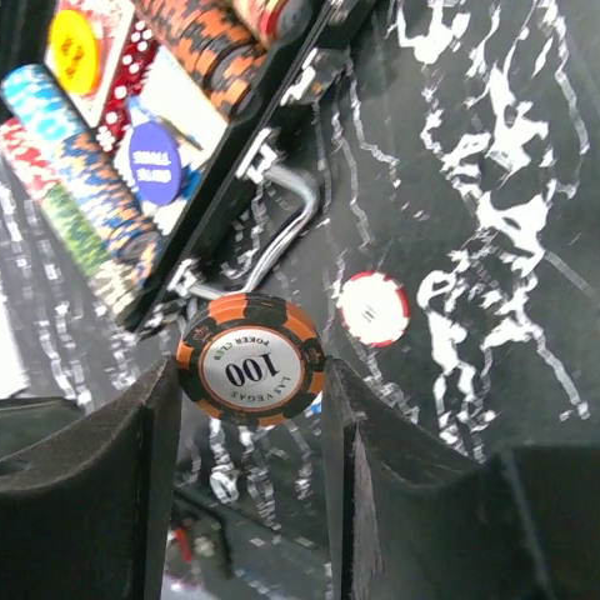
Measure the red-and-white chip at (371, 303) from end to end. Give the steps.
Actual size ≈ 3.9 cm
Edge pixels: (357, 275), (391, 342)
Size in the image = √((391 - 357)² + (342 - 275)²) = 75 px
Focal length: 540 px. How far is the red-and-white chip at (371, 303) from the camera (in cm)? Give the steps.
Depth = focal length × actual size / size in the image = 540 × 3.9 / 75 = 28.1 cm
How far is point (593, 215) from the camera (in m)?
0.204
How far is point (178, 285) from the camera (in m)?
0.340
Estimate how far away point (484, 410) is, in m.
0.262
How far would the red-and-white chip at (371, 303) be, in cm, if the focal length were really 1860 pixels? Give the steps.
Depth = focal length × actual size / size in the image = 1860 × 3.9 / 75 = 96.7 cm
